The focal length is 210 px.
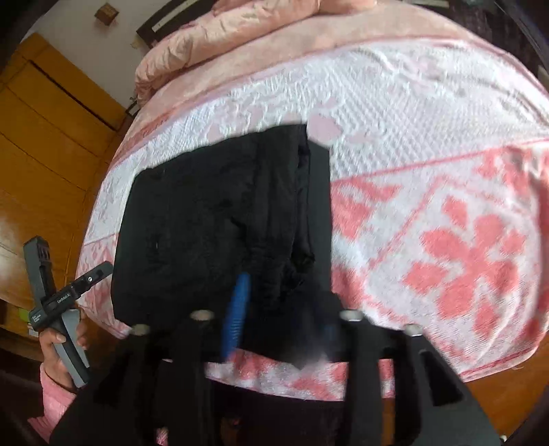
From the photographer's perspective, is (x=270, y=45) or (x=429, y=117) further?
(x=270, y=45)

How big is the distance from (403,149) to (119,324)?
0.554 m

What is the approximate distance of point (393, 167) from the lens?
204 millimetres

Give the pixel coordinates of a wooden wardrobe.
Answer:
(41,154)

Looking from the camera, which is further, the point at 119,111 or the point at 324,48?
the point at 119,111

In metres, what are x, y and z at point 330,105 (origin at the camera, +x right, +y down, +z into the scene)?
(0.080, -0.184, 0.277)

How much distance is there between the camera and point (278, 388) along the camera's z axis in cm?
16.3

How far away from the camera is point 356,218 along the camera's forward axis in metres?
0.204

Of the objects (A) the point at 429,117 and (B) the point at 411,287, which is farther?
(A) the point at 429,117

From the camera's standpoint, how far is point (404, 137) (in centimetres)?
20.8

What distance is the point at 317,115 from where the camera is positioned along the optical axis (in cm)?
28.1

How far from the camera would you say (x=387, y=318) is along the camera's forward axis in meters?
0.152

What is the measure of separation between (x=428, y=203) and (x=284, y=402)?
24.7cm

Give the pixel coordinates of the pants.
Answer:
(213, 219)

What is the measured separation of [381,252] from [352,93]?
0.252 meters

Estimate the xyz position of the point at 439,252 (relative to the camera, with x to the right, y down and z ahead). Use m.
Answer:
(0.150, 0.025, 0.153)

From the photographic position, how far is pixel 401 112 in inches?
8.72

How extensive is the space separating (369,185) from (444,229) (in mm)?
94

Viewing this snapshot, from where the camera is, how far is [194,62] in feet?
2.426
